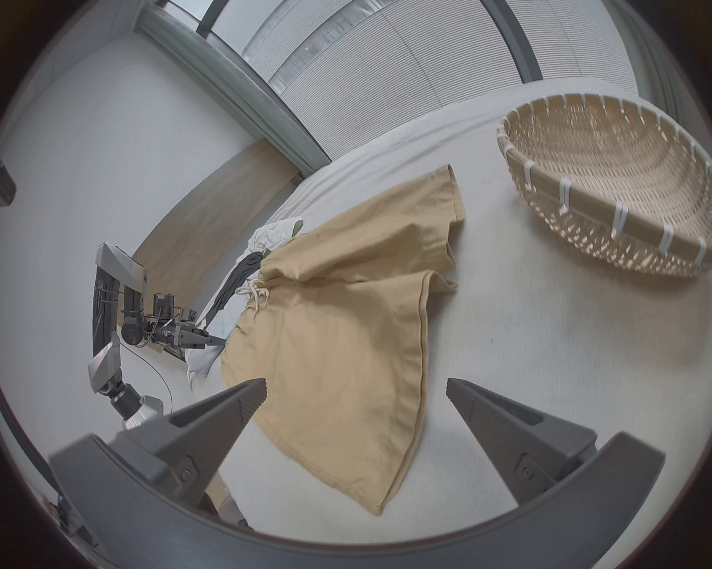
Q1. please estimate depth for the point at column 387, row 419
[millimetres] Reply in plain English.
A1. I'd say 131 mm.

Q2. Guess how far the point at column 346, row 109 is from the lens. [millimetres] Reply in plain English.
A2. Maybe 941 mm.

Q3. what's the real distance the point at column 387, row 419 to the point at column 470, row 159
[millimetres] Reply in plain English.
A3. ~392 mm

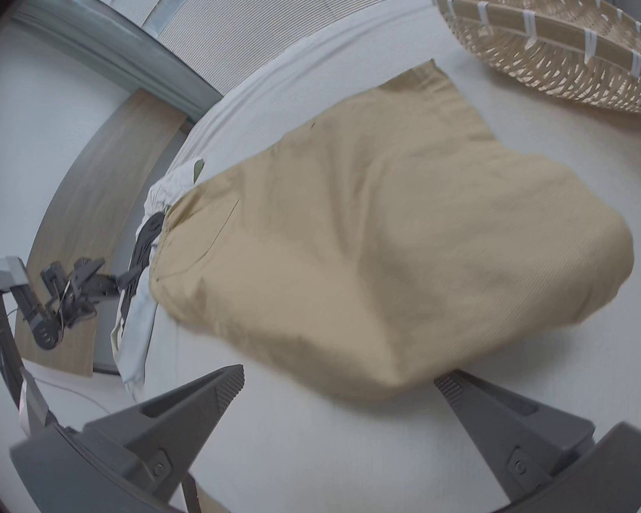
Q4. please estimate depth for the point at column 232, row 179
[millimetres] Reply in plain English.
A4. I'd say 267 mm.

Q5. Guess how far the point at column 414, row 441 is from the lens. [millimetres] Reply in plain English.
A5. Maybe 74 mm.

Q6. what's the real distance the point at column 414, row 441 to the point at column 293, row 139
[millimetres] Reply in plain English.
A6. ~268 mm

